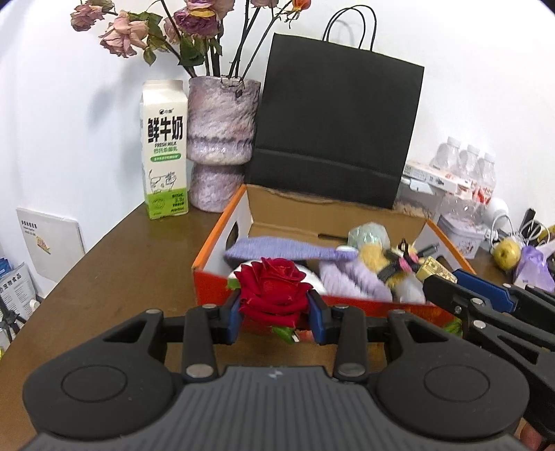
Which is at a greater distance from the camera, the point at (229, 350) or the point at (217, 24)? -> the point at (217, 24)
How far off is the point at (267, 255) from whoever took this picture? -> 27.2 cm
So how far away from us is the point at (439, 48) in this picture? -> 36.3 cm
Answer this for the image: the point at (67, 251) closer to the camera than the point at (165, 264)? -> no
